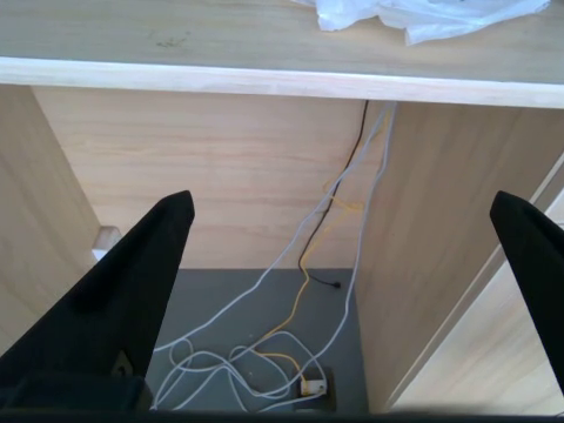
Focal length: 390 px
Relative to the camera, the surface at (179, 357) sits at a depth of 1113 millimeters.
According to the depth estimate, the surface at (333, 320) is 1150 millimeters from the camera.
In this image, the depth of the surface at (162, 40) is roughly 236 millimeters.
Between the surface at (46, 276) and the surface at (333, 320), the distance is 734 millimeters.
